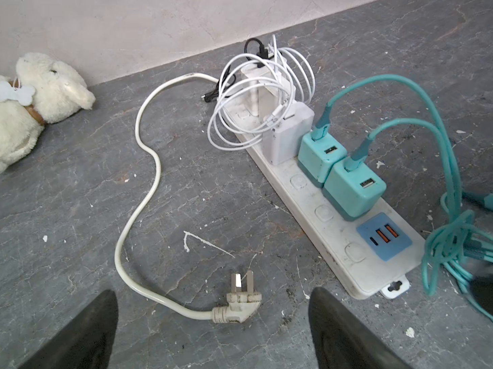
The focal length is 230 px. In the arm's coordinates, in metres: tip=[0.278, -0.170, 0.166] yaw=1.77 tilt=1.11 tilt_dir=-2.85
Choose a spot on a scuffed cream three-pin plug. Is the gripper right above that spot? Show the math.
Scuffed cream three-pin plug: pixel (243, 302)
Where the gripper would land: (239, 334)
Gap right in the image ≈ 0.007 m
Gap up in the image ≈ 0.021 m
Image right, in the arm's axes = (cos(yaw), sin(yaw)) = (cos(1.77), sin(1.77)) = (-0.198, 0.980)
Image up, in the arm's axes = (-sin(yaw), cos(yaw)) = (-0.980, -0.198)
Move = gap right · image right + gap up · image up = 0.007 · (-0.198, 0.980) + 0.021 · (-0.980, -0.198) = (-0.022, 0.003) m
New position = tip + move = (0.278, -0.170) + (-0.022, 0.003) = (0.256, -0.167) m
Length of the move = √((-0.022)² + 0.003²) = 0.022 m
Lined up (within 0.02 m)? 0.022 ≥ 0.02, so no
